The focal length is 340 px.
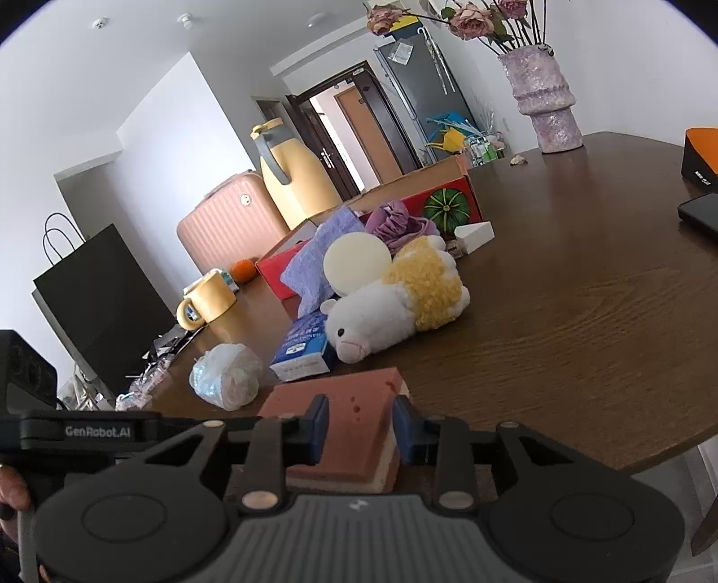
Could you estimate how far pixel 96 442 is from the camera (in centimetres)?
10.8

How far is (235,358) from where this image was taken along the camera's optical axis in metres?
0.290

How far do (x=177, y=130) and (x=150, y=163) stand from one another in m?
0.526

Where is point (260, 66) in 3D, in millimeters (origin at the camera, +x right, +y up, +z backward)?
(-1326, 3432, -3361)

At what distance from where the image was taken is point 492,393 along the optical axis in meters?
0.182

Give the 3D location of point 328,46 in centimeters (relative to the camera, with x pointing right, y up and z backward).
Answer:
(-42.6, 376.9, -339.9)

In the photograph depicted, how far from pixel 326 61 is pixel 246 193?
449.0 centimetres

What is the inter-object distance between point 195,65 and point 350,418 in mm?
3534

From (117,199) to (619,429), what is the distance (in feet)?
14.733

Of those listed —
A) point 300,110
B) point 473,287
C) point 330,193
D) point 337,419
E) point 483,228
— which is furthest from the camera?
point 300,110

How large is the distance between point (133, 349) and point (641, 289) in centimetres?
83.8

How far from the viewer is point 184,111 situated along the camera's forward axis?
7.983 ft

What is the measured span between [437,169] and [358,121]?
4.758 metres

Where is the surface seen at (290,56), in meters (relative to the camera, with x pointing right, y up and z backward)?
(-0.960, 3.683, -3.471)

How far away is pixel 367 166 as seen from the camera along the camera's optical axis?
479.0 cm

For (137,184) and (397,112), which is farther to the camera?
(397,112)

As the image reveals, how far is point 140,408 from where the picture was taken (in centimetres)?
43.9

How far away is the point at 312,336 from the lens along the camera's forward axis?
0.292 metres

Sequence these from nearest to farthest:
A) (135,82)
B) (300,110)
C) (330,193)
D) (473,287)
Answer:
(473,287) < (330,193) < (135,82) < (300,110)

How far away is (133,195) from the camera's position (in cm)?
300.1

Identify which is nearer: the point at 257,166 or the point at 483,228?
the point at 483,228

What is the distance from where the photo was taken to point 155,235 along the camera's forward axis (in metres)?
3.252

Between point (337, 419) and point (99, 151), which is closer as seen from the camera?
point (337, 419)
